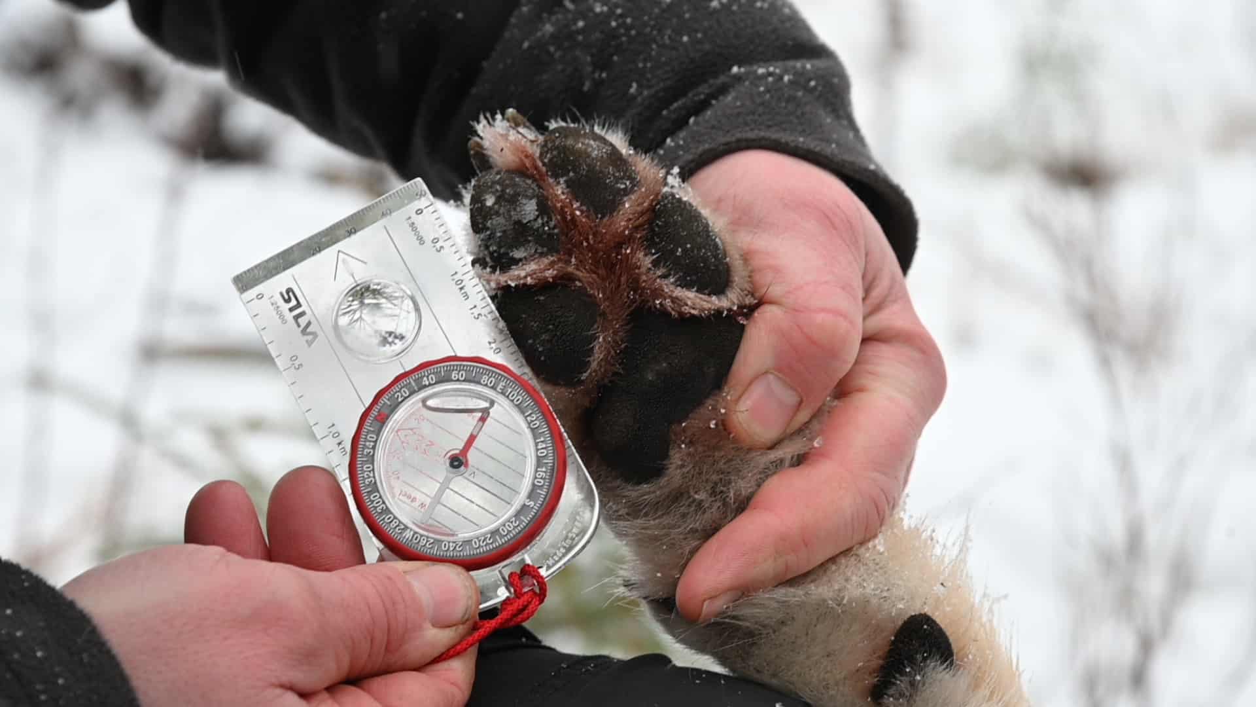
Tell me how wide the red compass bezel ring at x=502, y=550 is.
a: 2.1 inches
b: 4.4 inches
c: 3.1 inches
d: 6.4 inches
a

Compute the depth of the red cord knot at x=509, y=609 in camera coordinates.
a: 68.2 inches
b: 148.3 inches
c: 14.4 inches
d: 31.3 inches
c

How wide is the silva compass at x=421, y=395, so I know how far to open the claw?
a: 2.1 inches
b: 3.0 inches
a

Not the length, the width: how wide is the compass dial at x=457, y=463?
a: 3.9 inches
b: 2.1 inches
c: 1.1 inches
b

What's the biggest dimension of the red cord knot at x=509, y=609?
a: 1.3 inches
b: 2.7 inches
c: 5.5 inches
a

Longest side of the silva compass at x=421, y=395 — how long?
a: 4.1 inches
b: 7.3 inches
a

